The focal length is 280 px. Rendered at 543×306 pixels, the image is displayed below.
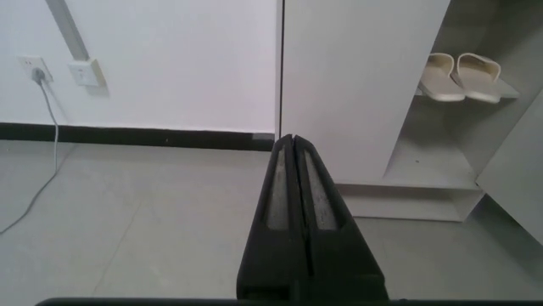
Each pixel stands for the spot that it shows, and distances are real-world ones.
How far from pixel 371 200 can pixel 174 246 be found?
57.7 cm

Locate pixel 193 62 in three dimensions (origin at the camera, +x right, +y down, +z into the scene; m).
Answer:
(-0.223, -0.281, 0.822)

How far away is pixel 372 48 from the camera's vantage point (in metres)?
0.483

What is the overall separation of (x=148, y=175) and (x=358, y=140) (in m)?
0.675

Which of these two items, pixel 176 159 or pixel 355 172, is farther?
pixel 176 159

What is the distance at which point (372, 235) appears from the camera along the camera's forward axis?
767 millimetres

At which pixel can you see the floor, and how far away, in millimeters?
(127,229), 774 millimeters

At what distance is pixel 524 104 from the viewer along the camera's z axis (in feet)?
1.874

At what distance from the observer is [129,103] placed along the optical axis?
3.030 feet

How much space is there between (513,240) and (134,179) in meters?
1.149

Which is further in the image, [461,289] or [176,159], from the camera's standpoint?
[176,159]

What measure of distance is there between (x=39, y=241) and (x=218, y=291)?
527 mm

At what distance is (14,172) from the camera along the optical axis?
93.2cm

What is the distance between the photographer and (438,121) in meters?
0.861

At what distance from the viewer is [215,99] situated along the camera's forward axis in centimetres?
89.3

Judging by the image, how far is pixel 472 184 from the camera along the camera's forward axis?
69.4cm

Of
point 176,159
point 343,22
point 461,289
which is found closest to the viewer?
point 343,22

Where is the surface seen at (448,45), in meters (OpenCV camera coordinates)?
(0.487, -0.299, 0.727)
